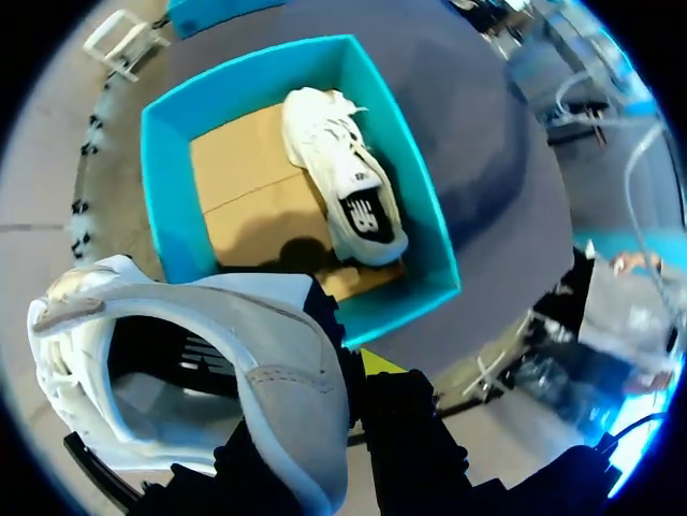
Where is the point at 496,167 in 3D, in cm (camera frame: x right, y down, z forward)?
(34.5, -21.5, 38.7)

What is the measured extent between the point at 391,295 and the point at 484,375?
168.4cm

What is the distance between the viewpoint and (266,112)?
12.22 inches

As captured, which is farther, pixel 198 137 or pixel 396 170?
pixel 198 137

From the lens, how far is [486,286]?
15.88 inches

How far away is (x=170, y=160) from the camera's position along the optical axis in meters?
0.22

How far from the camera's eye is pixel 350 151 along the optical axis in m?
0.25

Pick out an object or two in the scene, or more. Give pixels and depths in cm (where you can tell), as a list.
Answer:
- box [166, 182]: 21.3 cm
- shoe [268, 333]

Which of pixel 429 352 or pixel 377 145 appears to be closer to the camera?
pixel 377 145

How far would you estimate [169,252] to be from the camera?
19.8 centimetres

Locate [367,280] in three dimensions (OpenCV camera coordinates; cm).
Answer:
(4.1, 2.6, 35.8)

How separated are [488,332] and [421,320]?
0.20 meters

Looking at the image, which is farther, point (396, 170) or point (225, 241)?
point (225, 241)

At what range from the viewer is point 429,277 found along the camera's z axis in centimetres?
28.9

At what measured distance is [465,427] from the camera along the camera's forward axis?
1.09 meters

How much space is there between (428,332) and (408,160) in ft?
1.00

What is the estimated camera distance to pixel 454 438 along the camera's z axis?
1.02 metres

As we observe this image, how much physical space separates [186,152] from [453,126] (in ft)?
1.66
